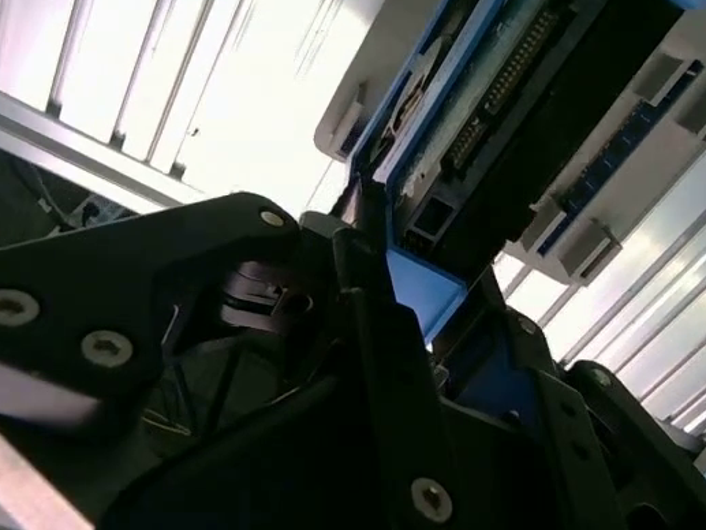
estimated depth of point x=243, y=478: 6.4 cm
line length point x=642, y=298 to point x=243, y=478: 39.4 cm
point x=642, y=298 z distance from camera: 38.8 cm
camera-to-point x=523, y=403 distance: 9.8 cm
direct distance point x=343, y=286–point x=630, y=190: 30.4 cm
